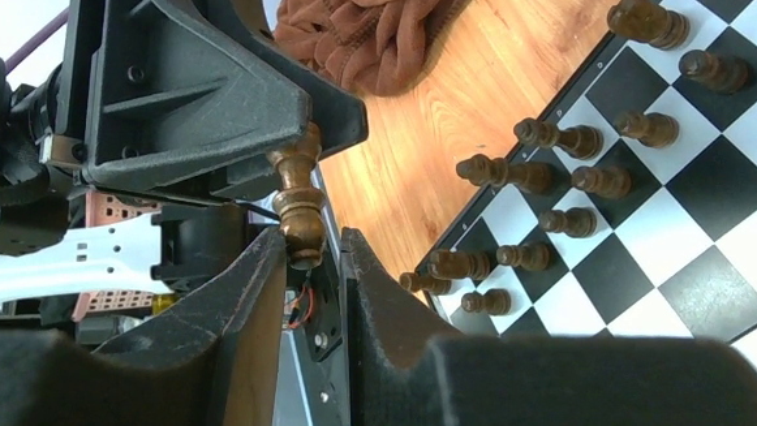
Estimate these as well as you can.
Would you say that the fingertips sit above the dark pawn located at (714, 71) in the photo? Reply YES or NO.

NO.

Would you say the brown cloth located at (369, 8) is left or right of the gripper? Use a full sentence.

From the hand's current position, the brown cloth located at (369, 8) is to the right.

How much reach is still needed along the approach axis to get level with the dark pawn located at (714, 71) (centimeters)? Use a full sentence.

The forward offset of the dark pawn located at (714, 71) from the gripper's fingertips along the gripper's axis is 8.4 centimeters.

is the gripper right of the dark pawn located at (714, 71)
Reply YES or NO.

NO

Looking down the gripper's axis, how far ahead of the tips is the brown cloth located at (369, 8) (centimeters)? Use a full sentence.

Counting only the direction the gripper points, the brown cloth located at (369, 8) is ahead of the jaw tips by 31.5 centimeters.

